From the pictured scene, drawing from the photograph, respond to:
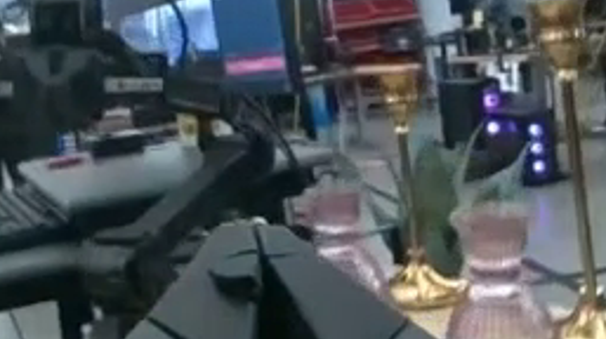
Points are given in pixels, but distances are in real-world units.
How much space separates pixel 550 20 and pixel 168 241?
50.0cm

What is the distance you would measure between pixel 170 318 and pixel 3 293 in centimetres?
108.3

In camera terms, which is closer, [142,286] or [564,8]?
[564,8]

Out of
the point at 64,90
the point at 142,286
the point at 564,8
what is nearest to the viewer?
the point at 564,8

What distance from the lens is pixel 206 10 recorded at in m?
1.208

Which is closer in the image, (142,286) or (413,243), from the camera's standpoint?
(413,243)

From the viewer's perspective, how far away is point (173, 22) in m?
1.300

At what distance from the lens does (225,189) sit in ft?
3.144

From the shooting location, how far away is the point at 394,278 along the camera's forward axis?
55.1cm

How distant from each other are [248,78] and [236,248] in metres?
1.068

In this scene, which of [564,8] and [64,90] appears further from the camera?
[64,90]

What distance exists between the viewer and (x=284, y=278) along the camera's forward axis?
89mm

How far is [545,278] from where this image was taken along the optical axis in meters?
3.781

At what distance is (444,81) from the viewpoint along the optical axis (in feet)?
19.353

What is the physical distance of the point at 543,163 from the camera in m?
5.633

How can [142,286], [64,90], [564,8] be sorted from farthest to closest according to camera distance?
1. [142,286]
2. [64,90]
3. [564,8]

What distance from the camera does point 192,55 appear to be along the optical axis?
4.159ft

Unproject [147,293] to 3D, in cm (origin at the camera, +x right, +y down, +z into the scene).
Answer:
(-15.9, 12.5, 77.2)

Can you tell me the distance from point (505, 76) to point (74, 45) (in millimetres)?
5612

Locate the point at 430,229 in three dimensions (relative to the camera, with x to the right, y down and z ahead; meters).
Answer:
(0.103, 0.050, 0.674)

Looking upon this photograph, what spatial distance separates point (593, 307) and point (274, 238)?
388 millimetres

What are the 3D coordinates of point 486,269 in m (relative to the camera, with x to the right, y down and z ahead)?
(0.089, 0.049, 0.402)
